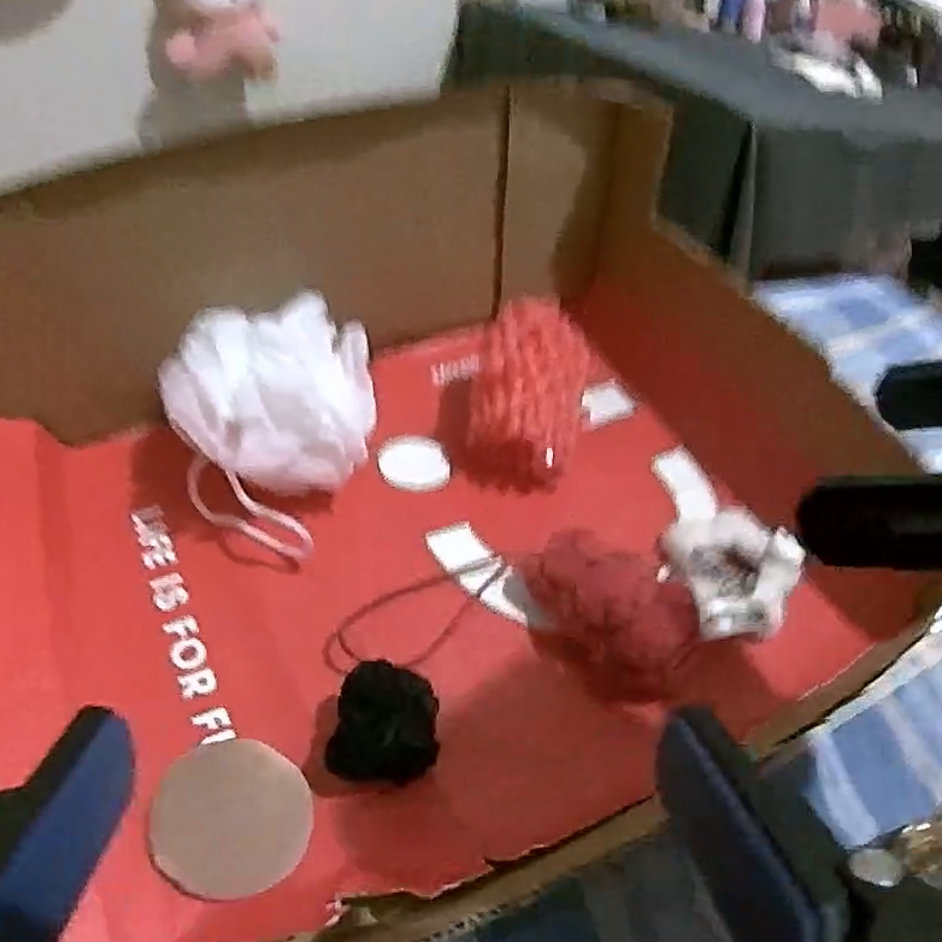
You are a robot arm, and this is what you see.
For a 20 millimeters opening, is the black fuzzy pompom at <388, 708> narrow enough? Write 1 for yes and 0 for no.
Answer:
0
To grasp the red knitted ball at <629, 622>, what opening width is needed (millimeters)? Digits only.
Answer:
40
Find the distance between the red knitted ball at <629, 622> and the camera. Use millimeters. Digits only.
Answer:
241
